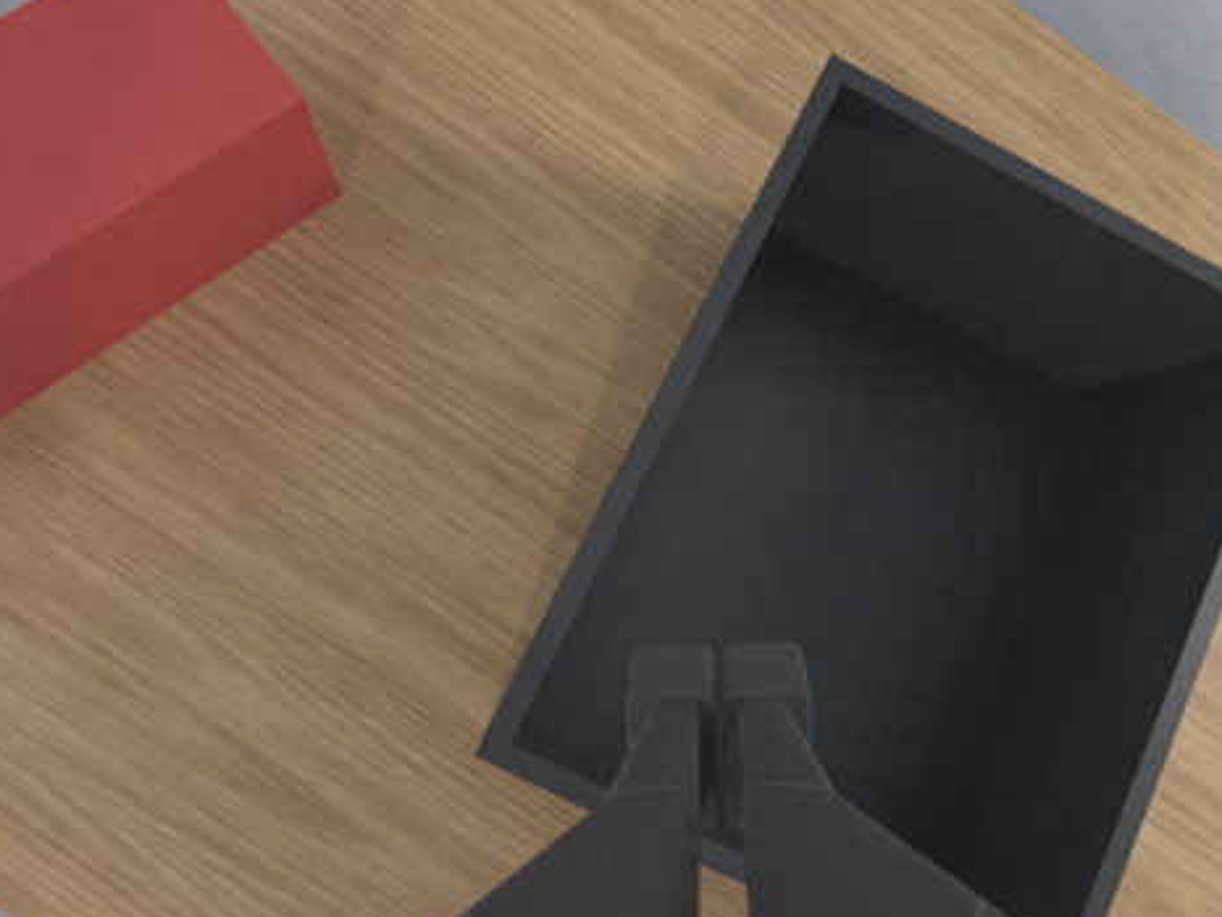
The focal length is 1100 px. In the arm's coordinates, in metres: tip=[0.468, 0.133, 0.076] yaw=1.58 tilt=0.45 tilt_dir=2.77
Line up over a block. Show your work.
Block: pixel (64, 190)
Going straight down, the gripper lands at: (624, 679)
Error right in the picture ≈ -0.121 m
Error up in the picture ≈ 0.107 m
Picture right, in the arm's axes = (cos(yaw), sin(yaw)) = (cos(1.58), sin(1.58)) = (-0.009, 1.000)
Picture up, in the arm's axes = (-sin(yaw), cos(yaw)) = (-1.000, -0.009)
Move = error right × picture right + error up × picture up = -0.121 × (-0.009, 1.000) + 0.107 × (-1.000, -0.009) = (-0.106, -0.122) m
Target = tip + move = (0.468, 0.133) + (-0.106, -0.122) = (0.362, 0.011) m
Length of the move = √((-0.106)² + (-0.122)²) = 0.162 m
Already lined up (within 0.02 m)? 0.162 ≥ 0.02, so no
